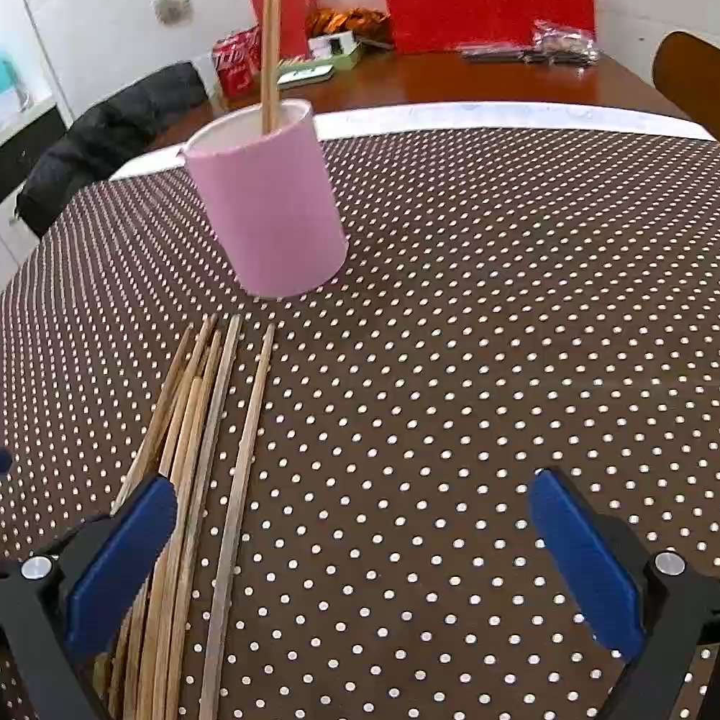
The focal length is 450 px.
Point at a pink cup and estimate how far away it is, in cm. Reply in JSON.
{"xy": [265, 188], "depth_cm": 23.0}
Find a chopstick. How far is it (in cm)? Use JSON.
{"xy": [229, 549], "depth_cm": 18.0}
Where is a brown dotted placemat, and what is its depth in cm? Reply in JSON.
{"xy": [608, 308], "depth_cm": 22.6}
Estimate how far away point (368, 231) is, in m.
0.318
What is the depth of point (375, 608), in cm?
15.4
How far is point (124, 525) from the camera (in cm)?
8.1
